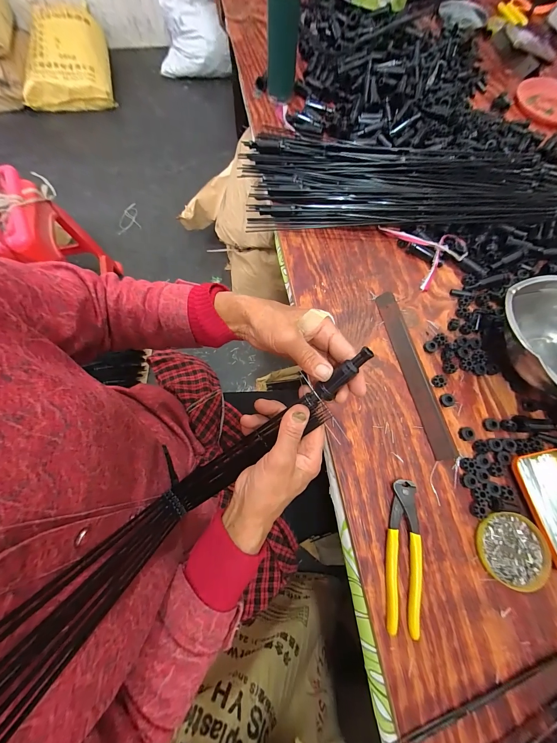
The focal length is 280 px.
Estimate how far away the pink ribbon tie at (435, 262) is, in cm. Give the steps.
Opposite edges: (380, 227), (425, 291)
Actual span across the view ≈ 13.7 cm
Span in pixels = √((425 - 380)² + (291 - 227)²) = 78 px
Depth = focal length × actual span / span in pixels = 280 × 13.7 / 78 = 49.2 cm
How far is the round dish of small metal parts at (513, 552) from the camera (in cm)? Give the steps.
Opposite edges: (514, 512), (514, 590)
Actual span across the view ≈ 9.8 cm
Span in pixels = 590 - 512 = 78 px
Depth = focal length × actual span / span in pixels = 280 × 9.8 / 78 = 35.2 cm
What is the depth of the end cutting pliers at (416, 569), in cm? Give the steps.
Opposite edges: (410, 481), (410, 637)
Actual span across the view ≈ 19.1 cm
Span in pixels = 637 - 481 = 156 px
Depth = focal length × actual span / span in pixels = 280 × 19.1 / 156 = 34.3 cm
